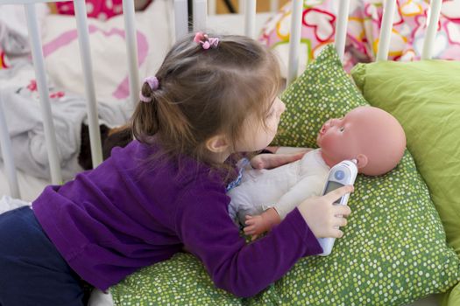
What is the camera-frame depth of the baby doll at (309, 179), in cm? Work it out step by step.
Opposite edges: (229, 209), (400, 124)
Actual size parallel to the image plane ≈ 33.9 cm
Apparent size = √((400 − 229)² + (209 − 124)²) = 191 px
Focal length ≈ 550 px
Distance = focal length × actual size ÷ apparent size = 550 × 33.9 ÷ 191 = 97.6 cm
